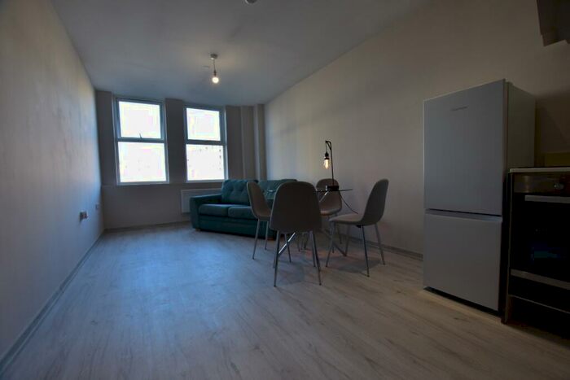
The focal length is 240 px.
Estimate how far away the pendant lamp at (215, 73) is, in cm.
325.6
